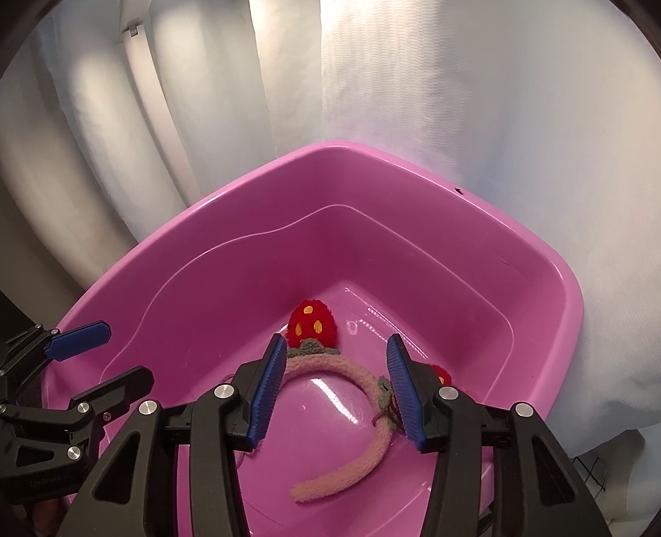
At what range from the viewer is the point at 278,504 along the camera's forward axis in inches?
7.29

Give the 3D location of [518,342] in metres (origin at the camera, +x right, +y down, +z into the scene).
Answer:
(0.131, 0.050, 0.143)

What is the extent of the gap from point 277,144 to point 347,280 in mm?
196

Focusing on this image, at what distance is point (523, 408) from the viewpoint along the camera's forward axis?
0.060 m

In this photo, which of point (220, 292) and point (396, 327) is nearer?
point (220, 292)

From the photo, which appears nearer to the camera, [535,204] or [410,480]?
[535,204]

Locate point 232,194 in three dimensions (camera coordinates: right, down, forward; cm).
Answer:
(-7.9, -6.0, 19.7)

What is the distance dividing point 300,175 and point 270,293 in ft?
0.428

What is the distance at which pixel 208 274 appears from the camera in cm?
22.1

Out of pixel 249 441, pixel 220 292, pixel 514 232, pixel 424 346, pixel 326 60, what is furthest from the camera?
pixel 424 346

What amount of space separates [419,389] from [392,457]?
7.95 inches

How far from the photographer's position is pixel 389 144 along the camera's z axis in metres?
0.191

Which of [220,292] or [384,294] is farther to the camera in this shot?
[384,294]

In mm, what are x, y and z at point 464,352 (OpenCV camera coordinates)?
(129, 79, 220)

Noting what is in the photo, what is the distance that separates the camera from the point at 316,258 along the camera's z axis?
0.297 m

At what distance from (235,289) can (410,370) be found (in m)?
0.204

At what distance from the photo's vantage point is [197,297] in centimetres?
22.3

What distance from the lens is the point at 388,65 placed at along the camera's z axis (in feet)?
0.432

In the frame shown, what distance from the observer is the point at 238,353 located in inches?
11.56

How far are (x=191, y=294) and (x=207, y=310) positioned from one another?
0.091 feet

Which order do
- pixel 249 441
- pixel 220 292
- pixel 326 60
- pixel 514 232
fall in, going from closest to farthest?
pixel 249 441 < pixel 514 232 < pixel 326 60 < pixel 220 292

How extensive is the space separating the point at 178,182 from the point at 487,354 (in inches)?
17.09

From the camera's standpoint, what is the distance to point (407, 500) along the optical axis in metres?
0.177
